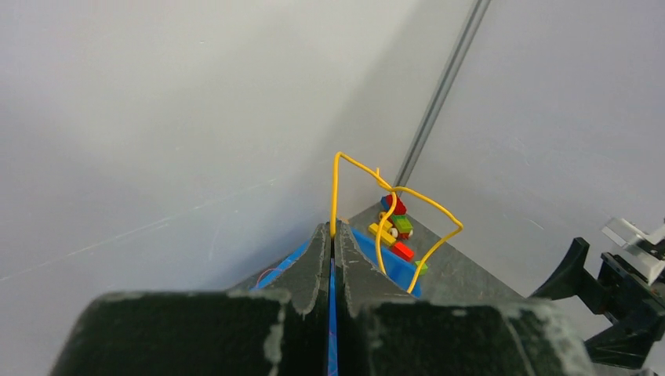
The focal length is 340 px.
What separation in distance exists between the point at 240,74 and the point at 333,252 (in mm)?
372

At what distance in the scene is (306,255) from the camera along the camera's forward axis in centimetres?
10.6

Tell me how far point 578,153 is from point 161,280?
2.809 ft

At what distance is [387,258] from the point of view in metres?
0.696

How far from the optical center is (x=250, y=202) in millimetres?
578

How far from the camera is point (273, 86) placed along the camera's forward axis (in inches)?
18.65

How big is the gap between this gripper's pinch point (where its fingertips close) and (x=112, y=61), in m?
0.295

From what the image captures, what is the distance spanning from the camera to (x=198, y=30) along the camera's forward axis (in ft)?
1.164

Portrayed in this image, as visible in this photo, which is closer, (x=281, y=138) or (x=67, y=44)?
(x=67, y=44)

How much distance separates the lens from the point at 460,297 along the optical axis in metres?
0.799

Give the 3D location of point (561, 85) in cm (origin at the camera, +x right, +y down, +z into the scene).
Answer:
(47.9, -21.9, 71.5)

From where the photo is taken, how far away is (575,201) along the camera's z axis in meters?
0.764

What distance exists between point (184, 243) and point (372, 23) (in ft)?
1.517

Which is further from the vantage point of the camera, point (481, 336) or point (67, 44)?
point (67, 44)

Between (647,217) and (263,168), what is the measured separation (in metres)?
0.777

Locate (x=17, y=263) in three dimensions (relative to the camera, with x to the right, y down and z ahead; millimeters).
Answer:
(-329, 78, 344)

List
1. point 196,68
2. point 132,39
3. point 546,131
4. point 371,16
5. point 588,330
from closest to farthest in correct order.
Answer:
point 132,39 → point 196,68 → point 371,16 → point 546,131 → point 588,330

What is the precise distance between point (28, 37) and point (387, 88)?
0.570 metres

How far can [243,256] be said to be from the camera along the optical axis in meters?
0.651

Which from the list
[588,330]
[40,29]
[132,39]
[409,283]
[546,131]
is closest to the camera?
[40,29]

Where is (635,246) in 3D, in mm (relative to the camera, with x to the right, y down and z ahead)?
(351, 69, 393)

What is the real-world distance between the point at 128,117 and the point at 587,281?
632mm

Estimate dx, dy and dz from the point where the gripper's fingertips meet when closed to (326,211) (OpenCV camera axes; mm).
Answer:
(-24, 37, 660)

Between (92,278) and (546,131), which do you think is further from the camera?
(546,131)

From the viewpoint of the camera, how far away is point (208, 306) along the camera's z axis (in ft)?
0.109

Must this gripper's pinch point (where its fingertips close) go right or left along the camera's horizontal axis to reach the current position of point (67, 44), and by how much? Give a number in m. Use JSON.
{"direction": "left", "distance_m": 0.223}

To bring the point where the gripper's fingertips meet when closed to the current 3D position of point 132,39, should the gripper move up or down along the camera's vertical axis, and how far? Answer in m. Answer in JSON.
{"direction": "up", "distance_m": 0.159}
